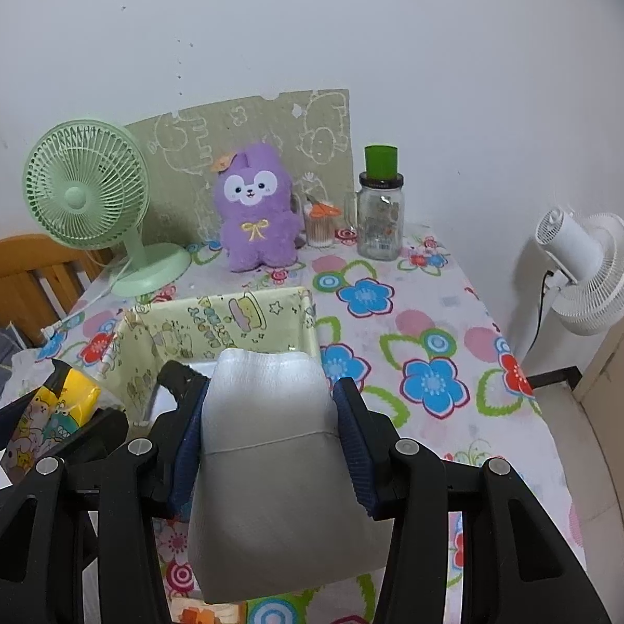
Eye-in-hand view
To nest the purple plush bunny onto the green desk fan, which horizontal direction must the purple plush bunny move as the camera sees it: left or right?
left
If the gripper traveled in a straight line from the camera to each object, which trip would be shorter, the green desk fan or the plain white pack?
the plain white pack
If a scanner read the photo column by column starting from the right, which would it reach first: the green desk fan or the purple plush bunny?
the purple plush bunny
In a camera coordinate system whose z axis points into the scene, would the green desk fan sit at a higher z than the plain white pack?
yes
